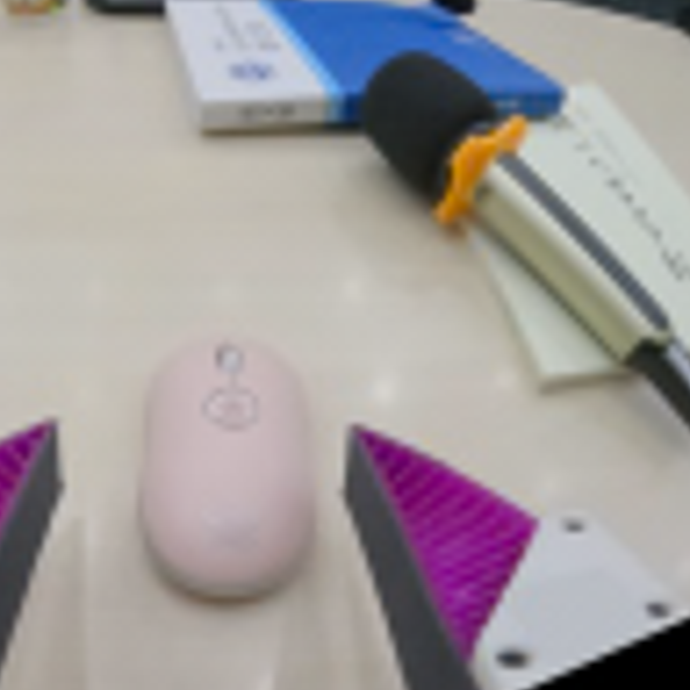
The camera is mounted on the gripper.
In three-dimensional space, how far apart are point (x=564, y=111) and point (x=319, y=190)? 24.7 centimeters
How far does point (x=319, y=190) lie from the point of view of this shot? 36.1 centimeters
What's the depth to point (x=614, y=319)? 28.7 centimeters
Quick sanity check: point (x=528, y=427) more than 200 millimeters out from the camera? Yep
